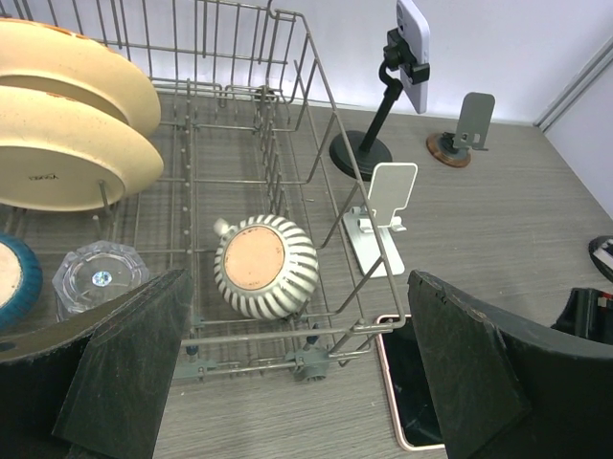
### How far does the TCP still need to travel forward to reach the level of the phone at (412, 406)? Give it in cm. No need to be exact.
3 cm

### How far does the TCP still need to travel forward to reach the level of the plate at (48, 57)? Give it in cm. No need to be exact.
24 cm

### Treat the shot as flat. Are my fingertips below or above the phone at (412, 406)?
above

